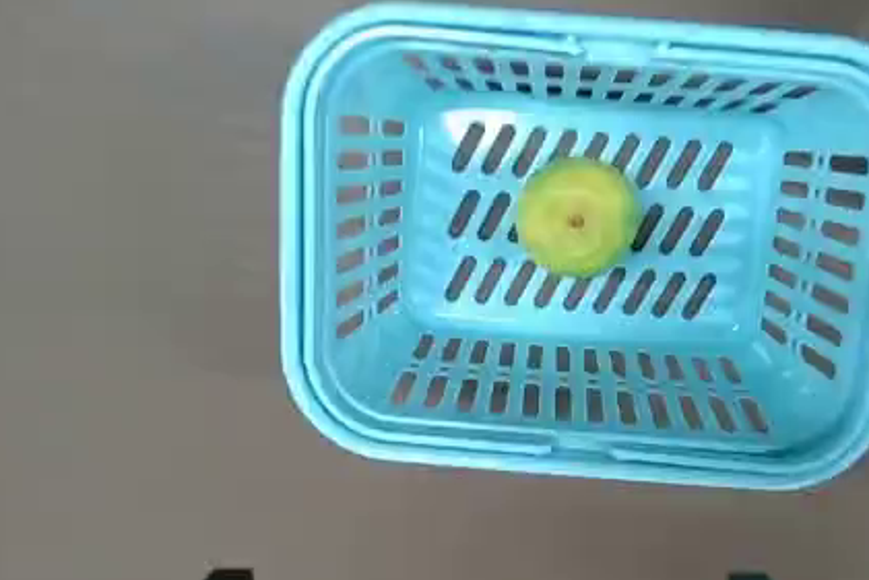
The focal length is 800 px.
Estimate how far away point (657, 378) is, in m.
0.525
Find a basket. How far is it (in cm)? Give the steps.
Location: (595, 457)
Edge pixels: (581, 474), (618, 20)
Size in pixels = sqrt((618 - 581)^2 + (474 - 20)^2) = 456 px
Physical size: about 23.1 cm
Depth = focal length * physical size / size in pixels = 800 * 23.1 / 456 = 40.5 cm
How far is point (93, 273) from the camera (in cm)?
59.4
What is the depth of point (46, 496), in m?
0.637
